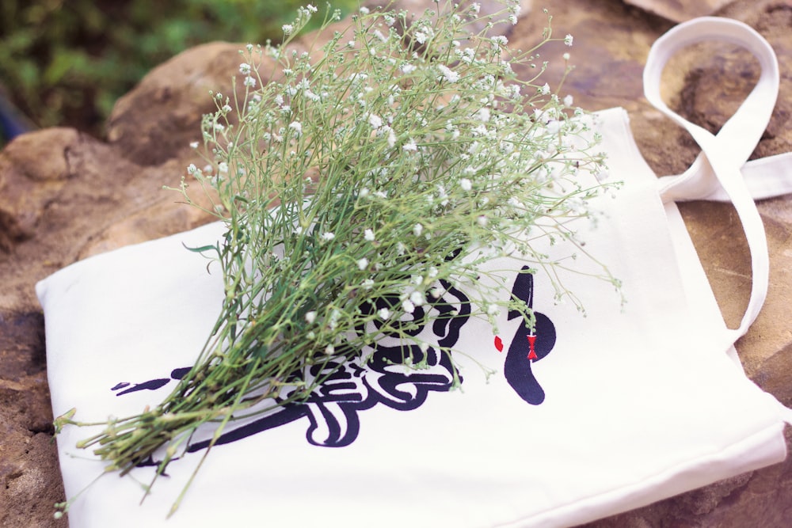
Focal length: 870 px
The camera is separated from the bag strap loop near (726,140) by 24 inches.
